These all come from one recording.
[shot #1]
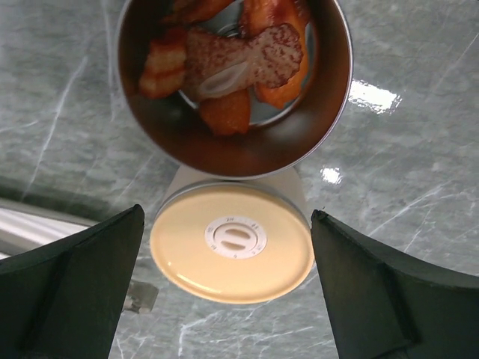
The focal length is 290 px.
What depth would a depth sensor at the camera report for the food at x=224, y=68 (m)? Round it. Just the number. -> 0.17
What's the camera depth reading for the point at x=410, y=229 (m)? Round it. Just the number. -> 0.27
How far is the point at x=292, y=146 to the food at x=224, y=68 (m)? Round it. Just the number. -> 0.06
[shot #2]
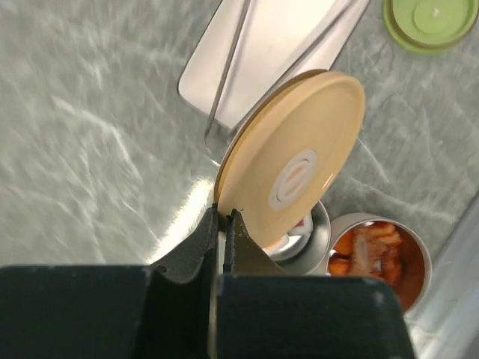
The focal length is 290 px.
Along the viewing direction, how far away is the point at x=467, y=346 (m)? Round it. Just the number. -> 0.38
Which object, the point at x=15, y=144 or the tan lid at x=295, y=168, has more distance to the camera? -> point at x=15, y=144
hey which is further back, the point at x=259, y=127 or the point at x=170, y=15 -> point at x=170, y=15
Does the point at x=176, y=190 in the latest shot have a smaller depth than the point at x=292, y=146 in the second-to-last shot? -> no
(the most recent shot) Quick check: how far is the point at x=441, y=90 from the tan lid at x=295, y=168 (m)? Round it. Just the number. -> 0.33
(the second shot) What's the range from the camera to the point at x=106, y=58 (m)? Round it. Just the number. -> 0.38
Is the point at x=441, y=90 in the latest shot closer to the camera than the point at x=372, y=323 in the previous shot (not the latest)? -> no
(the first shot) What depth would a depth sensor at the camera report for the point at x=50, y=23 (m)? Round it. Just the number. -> 0.19
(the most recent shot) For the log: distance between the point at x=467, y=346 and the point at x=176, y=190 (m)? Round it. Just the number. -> 0.43
